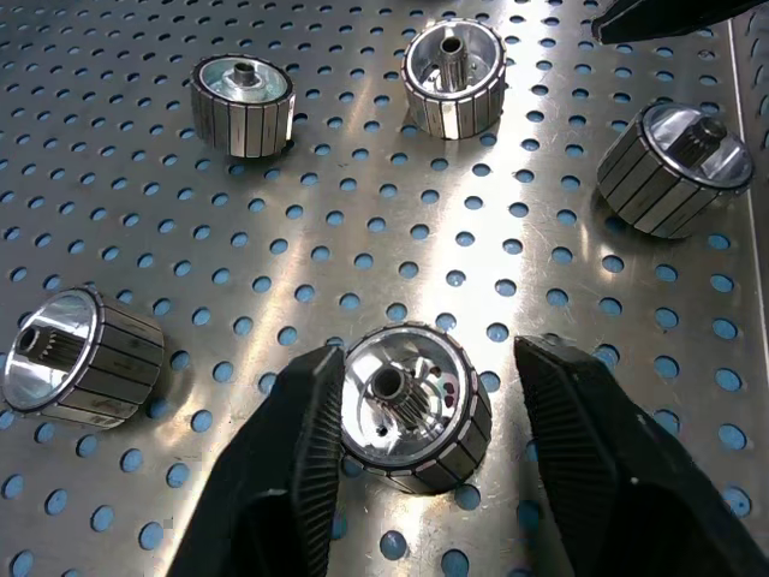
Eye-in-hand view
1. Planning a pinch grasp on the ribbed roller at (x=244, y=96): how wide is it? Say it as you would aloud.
four centimetres
